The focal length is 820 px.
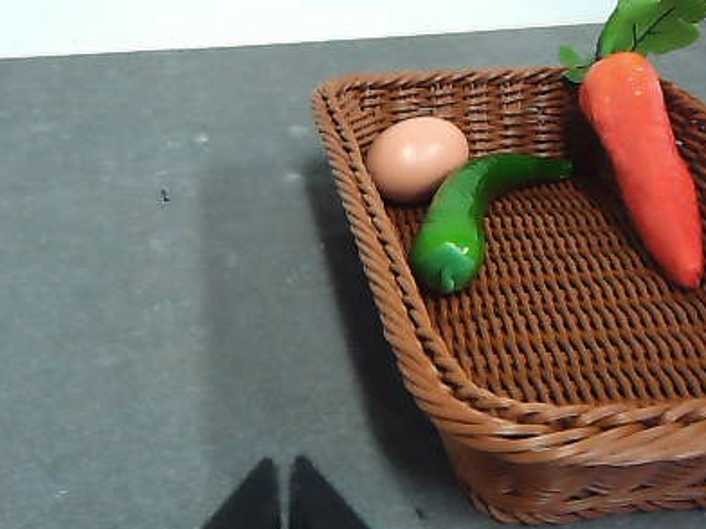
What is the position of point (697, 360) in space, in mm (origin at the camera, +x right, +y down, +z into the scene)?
(136, 38, 337)

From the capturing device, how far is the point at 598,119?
432 mm

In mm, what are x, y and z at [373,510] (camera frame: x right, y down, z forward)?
(7, 83, 277)

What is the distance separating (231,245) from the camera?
0.425 m

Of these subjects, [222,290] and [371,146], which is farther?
[371,146]

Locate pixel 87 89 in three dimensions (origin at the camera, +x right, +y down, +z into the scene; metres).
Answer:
(-0.204, -0.135, 0.618)

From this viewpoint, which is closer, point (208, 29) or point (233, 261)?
point (233, 261)

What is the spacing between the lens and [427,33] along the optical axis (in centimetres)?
74.8

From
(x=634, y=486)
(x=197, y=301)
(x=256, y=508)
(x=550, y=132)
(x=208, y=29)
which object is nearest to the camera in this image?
(x=256, y=508)

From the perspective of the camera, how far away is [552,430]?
8.61 inches

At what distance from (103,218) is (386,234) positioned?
206 mm

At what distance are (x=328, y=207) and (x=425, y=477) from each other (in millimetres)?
208

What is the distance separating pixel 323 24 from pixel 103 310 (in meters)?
0.428

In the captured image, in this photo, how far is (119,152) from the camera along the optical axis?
0.520 m

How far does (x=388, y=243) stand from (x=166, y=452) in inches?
4.41

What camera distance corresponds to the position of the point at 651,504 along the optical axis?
0.896 feet

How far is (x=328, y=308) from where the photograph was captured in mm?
379

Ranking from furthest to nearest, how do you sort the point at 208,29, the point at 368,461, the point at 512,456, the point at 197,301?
1. the point at 208,29
2. the point at 197,301
3. the point at 368,461
4. the point at 512,456

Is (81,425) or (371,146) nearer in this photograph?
(81,425)

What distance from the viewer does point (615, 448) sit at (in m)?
0.218

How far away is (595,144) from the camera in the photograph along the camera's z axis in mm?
466

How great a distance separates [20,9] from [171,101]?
0.169 metres

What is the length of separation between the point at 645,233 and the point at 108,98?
15.63 inches
